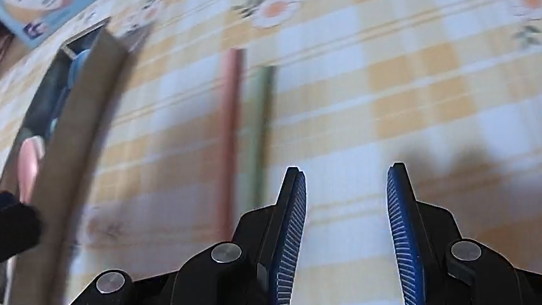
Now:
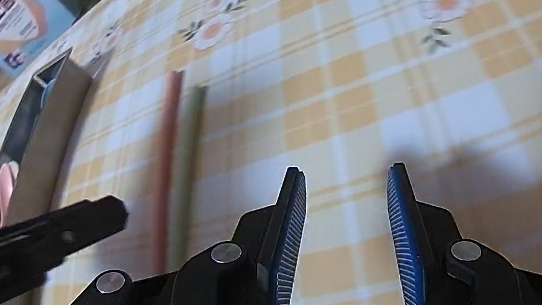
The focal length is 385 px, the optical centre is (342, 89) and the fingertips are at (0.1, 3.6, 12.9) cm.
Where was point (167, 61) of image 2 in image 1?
[222, 38]
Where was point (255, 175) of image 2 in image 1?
[336, 164]
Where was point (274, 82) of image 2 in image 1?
[357, 67]
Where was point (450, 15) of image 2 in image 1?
[538, 14]
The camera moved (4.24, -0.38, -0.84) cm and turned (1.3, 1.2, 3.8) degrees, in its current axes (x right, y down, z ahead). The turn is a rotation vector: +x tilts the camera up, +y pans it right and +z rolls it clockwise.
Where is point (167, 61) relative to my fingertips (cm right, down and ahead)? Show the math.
Match in image 1: (222, 38)
Lens distortion: too large to triangulate
Estimated depth ≈ 28.7 cm
Right of the camera ≈ -14.1 cm
Down from the camera ≈ -2.2 cm
From the fingertips = (right, down, depth) − fingertips = (-14.1, -2.2, 28.7) − (0.1, 3.6, 12.9) = (-14.2, -5.8, 15.8) cm
Is that point where the fingertips would close? no
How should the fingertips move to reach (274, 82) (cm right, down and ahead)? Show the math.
Match in image 1: (357, 67)
Lens distortion: small
Without the rotation = (357, 67) rotated by (-1.3, -1.2, -3.8) degrees = (348, 75)
Parallax in x = 348 − 274 = 74 px
Pixels from centre = 348 − 342 = 6 px
Depth = (focal length × move right − pixels from centre × move ahead) ÷ parallax = (385 × 4.24 − 6 × (-0.84)) ÷ 74 = (1632.4 − (-5.04)) ÷ 74 = 1637.44 ÷ 74 = 22.1 cm
Right of the camera = (x − centre x) × depth ÷ focal length = (274 − 342) × 22.1 ÷ 385 = -3.9 cm
Down from the camera = (y − centre y) × depth ÷ focal length = (82 − 89) × 22.1 ÷ 385 = -0.4 cm
From the fingertips = (right, down, depth) − fingertips = (-3.9, -0.4, 22.1) − (0.1, 3.6, 12.9) = (-4.0, -4.0, 9.2) cm
Is that point where the fingertips would close? no
